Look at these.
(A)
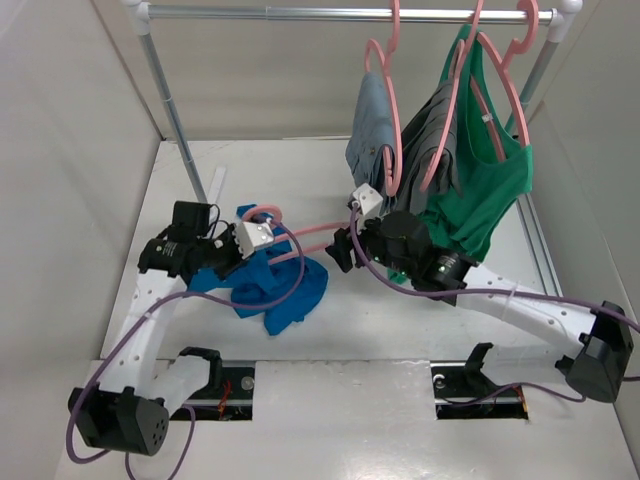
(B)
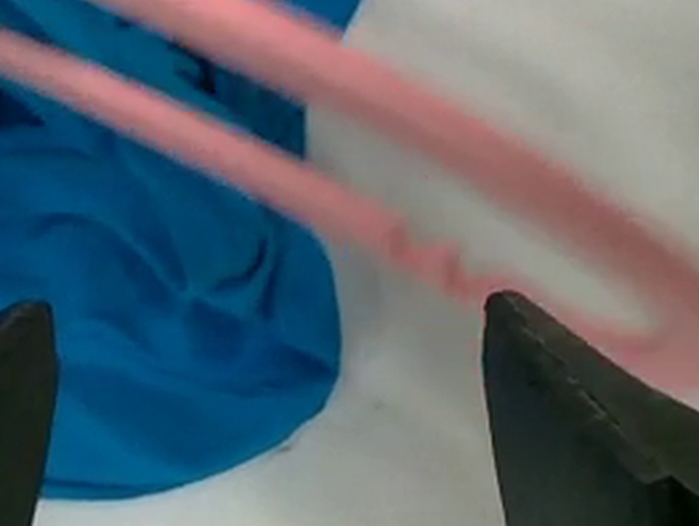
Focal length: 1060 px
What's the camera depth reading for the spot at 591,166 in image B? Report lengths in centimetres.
Roughly 38.6 cm.

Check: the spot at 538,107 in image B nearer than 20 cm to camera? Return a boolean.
False

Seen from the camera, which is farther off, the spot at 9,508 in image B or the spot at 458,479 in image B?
The spot at 458,479 in image B.

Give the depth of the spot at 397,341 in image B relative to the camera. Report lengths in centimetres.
Roughly 37.4 cm.

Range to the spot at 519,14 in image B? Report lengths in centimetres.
Roughly 40.4 cm.

